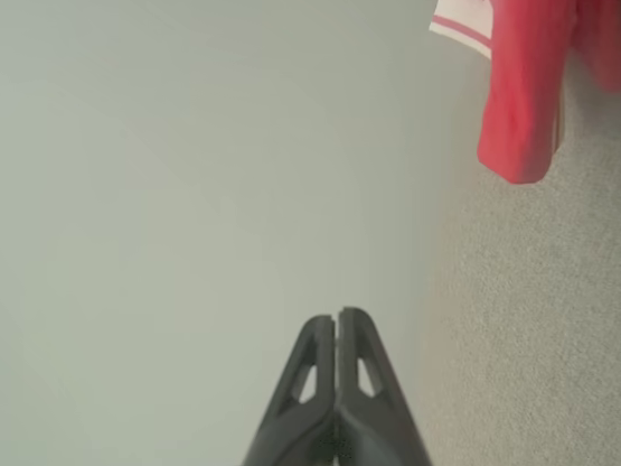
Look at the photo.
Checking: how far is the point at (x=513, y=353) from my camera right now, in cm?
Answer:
29.3 centimeters
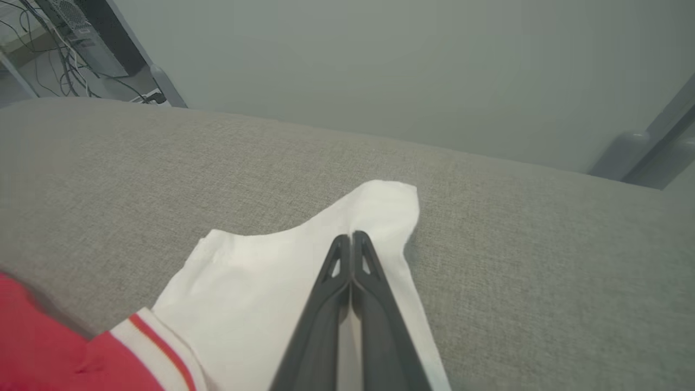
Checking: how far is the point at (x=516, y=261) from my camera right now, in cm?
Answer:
14.5 centimeters
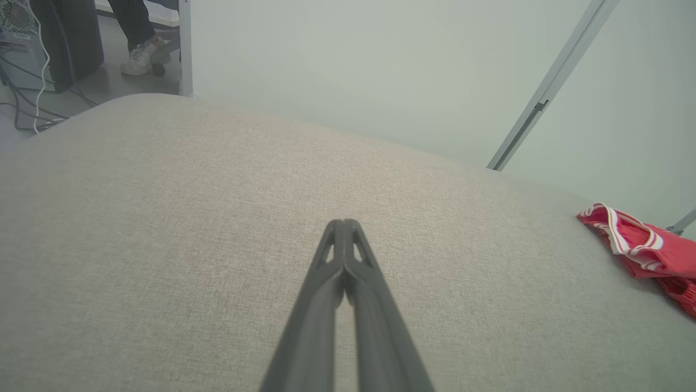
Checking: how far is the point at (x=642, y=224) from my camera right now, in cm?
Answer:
41.9 centimeters
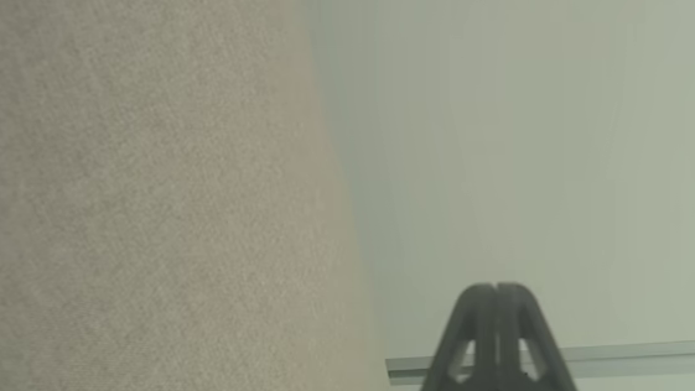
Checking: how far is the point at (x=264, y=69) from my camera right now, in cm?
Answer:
36.3 centimeters
